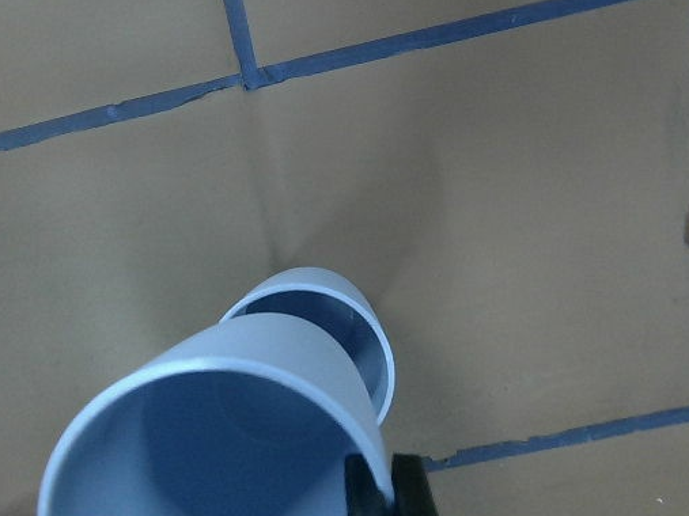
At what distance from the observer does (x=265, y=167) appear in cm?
34.5

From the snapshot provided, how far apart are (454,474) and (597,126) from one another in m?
0.214

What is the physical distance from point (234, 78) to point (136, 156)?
69 millimetres

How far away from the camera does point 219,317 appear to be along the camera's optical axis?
360 mm

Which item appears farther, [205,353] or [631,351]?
[631,351]

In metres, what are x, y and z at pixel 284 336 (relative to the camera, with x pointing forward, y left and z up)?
(0.174, 0.017, -0.022)

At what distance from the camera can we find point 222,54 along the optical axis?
13.18 inches

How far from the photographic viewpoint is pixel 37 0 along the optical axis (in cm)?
33.2

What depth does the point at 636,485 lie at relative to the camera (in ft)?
1.219

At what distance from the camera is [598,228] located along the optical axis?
0.346m

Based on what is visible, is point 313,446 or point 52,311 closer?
point 313,446

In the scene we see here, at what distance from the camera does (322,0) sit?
329 mm

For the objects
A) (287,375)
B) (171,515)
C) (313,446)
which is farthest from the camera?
(313,446)

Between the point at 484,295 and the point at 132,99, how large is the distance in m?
0.222

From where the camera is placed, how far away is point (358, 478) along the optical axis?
142 millimetres

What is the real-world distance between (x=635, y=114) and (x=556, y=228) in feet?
0.237

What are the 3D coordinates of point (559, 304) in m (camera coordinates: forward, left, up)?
(0.354, -0.121, -0.026)

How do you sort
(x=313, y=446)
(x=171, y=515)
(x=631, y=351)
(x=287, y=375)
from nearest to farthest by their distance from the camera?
1. (x=287, y=375)
2. (x=171, y=515)
3. (x=313, y=446)
4. (x=631, y=351)

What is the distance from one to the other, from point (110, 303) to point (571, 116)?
0.906 feet

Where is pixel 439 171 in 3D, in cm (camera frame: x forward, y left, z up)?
(34.3, -5.2, 4.7)

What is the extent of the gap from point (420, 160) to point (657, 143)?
0.416 feet

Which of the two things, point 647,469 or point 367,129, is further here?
point 647,469

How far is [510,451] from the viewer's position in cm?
37.0
